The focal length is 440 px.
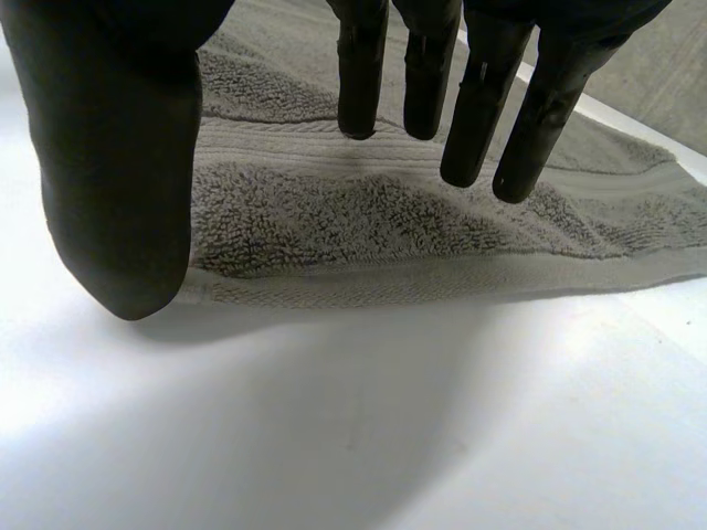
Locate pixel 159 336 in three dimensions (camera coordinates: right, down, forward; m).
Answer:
(-0.045, 0.018, 0.104)

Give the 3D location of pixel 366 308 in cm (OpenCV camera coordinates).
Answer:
(0.5, 1.4, 13.0)

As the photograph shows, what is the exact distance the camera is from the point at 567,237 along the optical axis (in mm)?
200

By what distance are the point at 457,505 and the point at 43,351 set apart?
0.321 feet

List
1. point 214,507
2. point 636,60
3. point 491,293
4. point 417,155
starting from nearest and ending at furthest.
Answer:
point 214,507 < point 491,293 < point 417,155 < point 636,60

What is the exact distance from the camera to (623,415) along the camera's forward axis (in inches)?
5.11

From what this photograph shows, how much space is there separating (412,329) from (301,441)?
4.9cm

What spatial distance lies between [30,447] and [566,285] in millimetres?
176

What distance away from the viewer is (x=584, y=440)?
0.119m

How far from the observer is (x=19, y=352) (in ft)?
0.308

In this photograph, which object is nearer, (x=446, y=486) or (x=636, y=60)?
(x=446, y=486)

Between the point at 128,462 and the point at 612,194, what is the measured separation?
0.293 m

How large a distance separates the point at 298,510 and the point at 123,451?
0.037 metres

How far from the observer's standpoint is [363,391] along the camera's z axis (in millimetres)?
110

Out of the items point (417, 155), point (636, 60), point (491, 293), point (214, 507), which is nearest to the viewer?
point (214, 507)

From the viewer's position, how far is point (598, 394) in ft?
0.437

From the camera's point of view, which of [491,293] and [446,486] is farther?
[491,293]

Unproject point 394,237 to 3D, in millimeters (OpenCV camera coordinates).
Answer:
(16, -8, 156)

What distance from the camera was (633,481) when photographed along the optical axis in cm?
11.4

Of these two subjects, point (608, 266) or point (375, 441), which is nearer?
point (375, 441)

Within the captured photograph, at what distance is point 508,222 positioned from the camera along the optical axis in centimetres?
18.9

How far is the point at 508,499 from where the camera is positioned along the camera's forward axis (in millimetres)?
100

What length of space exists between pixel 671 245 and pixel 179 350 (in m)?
0.253
